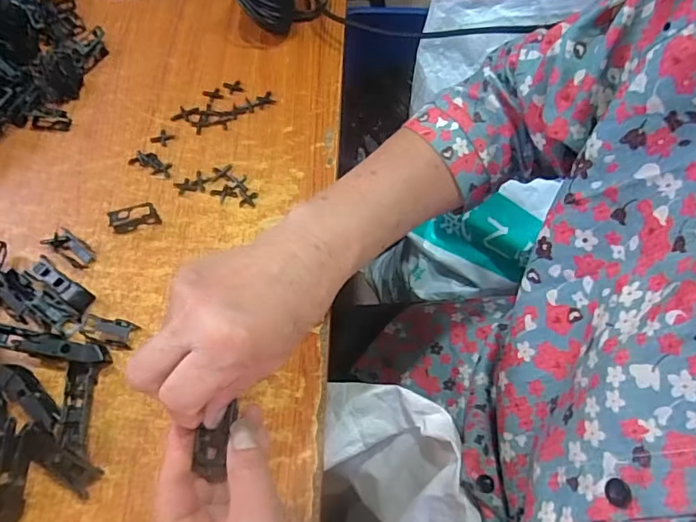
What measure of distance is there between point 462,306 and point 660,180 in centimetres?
27.0

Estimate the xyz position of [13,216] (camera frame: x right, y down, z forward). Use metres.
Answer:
(-0.299, -0.040, 0.450)

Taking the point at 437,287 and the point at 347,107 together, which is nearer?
the point at 437,287

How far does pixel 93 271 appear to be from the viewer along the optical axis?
0.42m

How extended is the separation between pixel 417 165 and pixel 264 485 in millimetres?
214

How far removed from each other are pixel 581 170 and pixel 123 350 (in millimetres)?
339

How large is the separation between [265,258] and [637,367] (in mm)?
195

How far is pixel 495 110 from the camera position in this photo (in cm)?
34.4

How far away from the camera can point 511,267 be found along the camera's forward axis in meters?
0.67

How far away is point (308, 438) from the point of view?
0.35 m

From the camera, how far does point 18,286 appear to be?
1.321ft

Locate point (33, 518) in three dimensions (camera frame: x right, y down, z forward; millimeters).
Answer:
(-208, 171, 334)

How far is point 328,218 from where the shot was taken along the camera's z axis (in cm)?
30.5

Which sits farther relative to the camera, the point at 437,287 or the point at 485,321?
the point at 437,287

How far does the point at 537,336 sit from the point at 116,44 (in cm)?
52.3

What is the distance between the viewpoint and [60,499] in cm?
33.9

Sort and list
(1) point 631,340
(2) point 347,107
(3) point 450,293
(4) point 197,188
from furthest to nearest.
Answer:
(2) point 347,107, (3) point 450,293, (4) point 197,188, (1) point 631,340

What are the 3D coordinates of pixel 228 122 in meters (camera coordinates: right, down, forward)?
(-0.118, -0.137, 0.498)

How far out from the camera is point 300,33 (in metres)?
0.56

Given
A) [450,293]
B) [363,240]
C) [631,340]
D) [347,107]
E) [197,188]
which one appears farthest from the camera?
[347,107]

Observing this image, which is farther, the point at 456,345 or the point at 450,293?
the point at 450,293

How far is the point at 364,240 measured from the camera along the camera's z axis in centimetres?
30.8

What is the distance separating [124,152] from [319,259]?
29.2 centimetres
